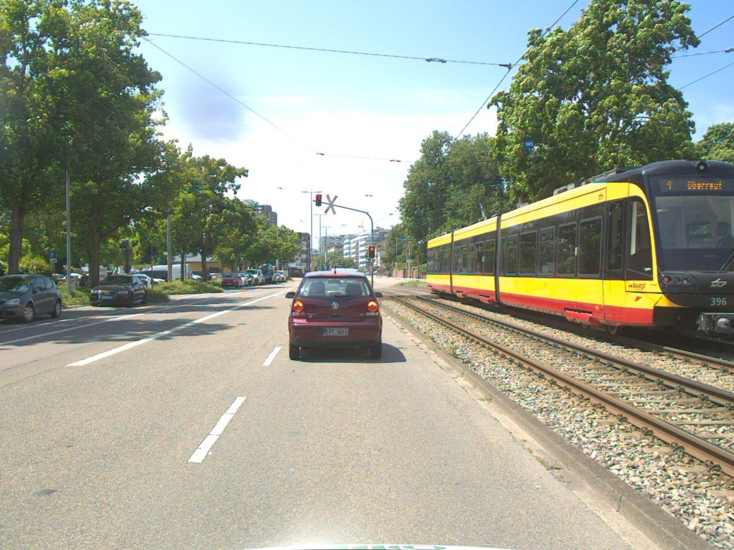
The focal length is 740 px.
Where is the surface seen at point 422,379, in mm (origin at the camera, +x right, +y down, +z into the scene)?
(767, 1382, 10299)

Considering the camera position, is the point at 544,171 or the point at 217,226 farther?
the point at 217,226

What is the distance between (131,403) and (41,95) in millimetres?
23728

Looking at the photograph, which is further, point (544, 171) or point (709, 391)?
point (544, 171)

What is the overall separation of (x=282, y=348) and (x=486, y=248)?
15827mm

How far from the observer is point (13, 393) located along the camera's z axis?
8785mm

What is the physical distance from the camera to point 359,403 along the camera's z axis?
8.45 meters

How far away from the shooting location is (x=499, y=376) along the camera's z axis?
35.0ft

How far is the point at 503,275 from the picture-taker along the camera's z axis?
1021 inches

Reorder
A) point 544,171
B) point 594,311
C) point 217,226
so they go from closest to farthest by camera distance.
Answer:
1. point 594,311
2. point 544,171
3. point 217,226

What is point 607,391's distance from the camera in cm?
873

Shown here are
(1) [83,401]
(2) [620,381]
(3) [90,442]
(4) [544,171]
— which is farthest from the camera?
(4) [544,171]

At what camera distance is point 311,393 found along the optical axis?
29.5 ft

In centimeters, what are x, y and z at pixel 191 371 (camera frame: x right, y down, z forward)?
(-258, 136, 1086)

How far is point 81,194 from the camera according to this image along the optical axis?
38859 millimetres

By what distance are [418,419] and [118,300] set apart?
29.2 meters

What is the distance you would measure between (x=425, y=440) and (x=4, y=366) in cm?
795

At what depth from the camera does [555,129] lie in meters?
38.8

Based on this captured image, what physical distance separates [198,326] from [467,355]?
9.35m

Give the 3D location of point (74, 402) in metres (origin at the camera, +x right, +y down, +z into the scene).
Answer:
(-3.26, 1.36, 8.18)

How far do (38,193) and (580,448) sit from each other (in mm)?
27774

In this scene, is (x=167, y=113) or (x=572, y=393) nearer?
(x=572, y=393)

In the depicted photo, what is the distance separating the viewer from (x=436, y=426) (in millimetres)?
7298
